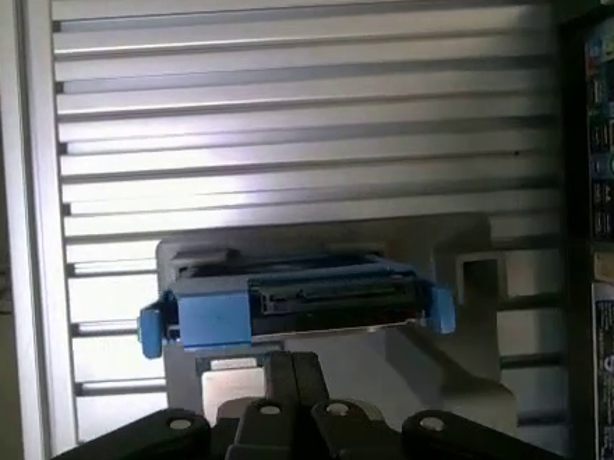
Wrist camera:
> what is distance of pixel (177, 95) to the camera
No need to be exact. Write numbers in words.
thirty-five centimetres
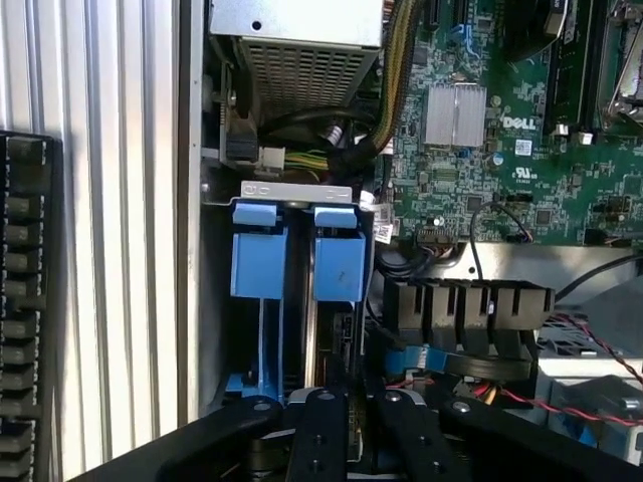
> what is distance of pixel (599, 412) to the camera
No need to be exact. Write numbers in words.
twenty centimetres
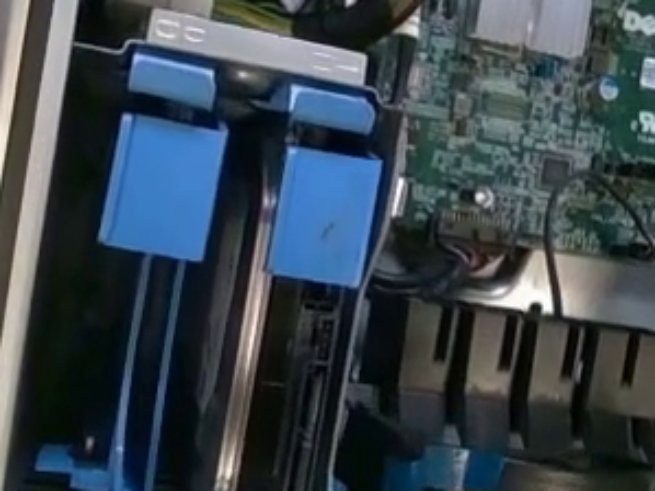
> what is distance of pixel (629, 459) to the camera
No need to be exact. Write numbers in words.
twenty-six centimetres
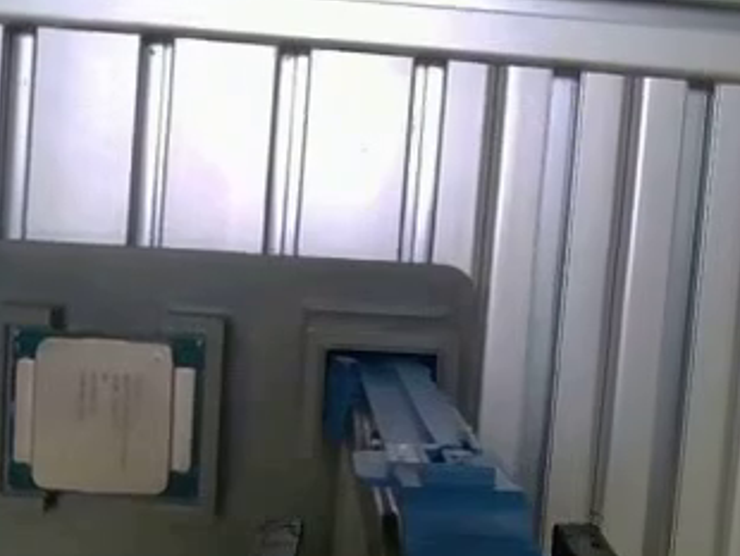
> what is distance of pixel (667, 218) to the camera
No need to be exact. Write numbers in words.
twenty-eight centimetres
